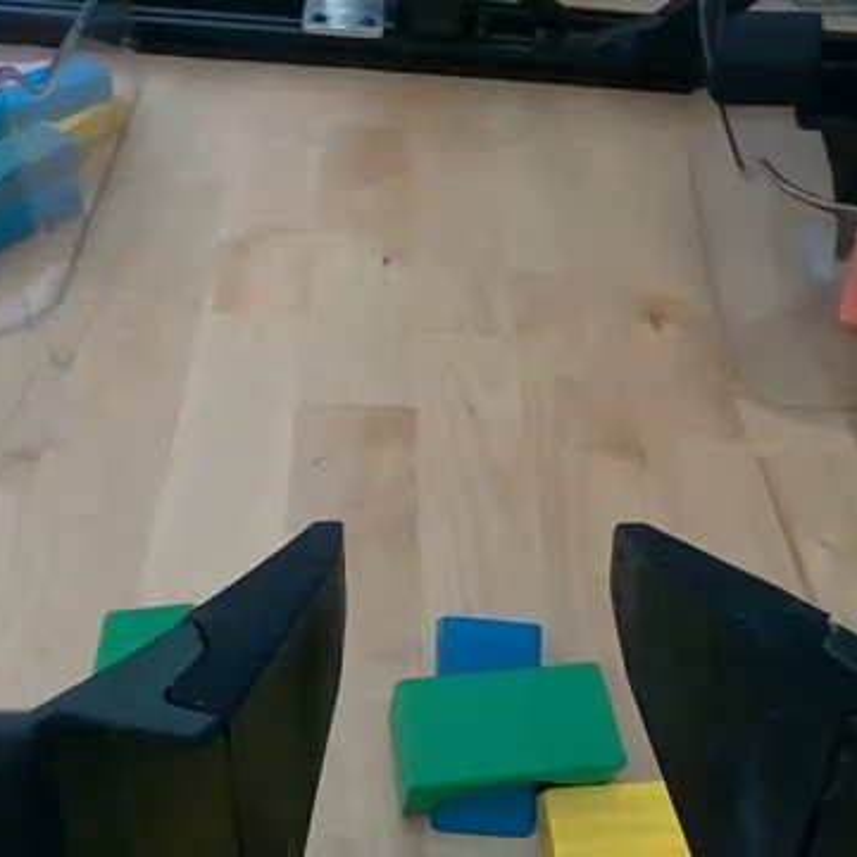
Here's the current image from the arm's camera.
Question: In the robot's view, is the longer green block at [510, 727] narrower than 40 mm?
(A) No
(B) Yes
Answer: B

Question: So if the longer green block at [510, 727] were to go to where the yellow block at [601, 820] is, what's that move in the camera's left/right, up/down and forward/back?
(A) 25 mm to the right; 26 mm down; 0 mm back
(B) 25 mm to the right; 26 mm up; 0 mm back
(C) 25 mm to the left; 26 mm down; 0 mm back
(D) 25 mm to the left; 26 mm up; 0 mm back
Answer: A

